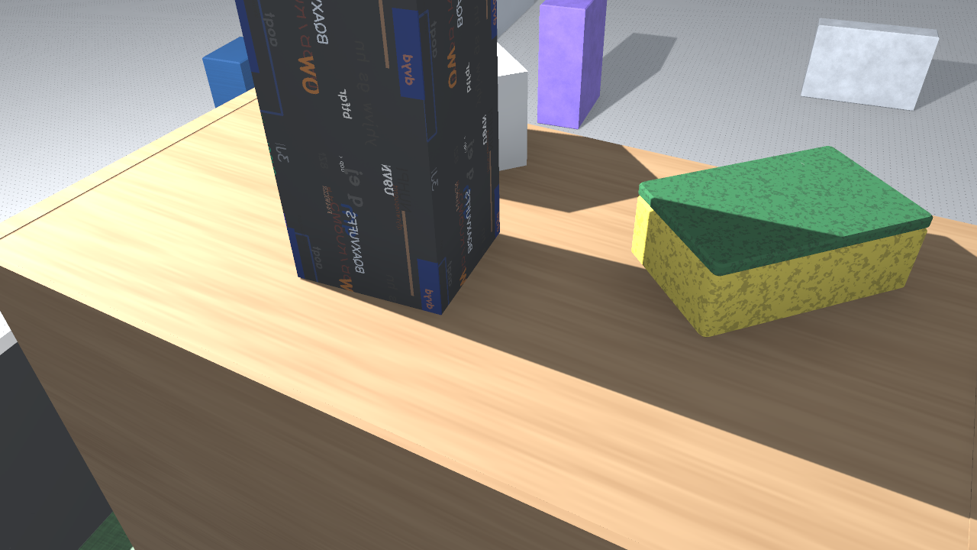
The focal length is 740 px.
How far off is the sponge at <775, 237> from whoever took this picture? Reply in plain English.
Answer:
Its depth is about 30.4 cm.
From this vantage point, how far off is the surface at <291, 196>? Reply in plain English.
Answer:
The surface at <291, 196> sits about 32.3 cm away.
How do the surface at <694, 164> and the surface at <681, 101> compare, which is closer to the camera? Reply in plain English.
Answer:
The surface at <694, 164>, it seems.
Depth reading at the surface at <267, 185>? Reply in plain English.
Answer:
Its depth is about 42.4 cm.
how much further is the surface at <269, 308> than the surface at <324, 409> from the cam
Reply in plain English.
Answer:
My estimate is 4.9 cm.
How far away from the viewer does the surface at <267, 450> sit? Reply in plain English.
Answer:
Looks like 33.3 cm.
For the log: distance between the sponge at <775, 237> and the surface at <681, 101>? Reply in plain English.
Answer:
Best guess: 292.8 cm.
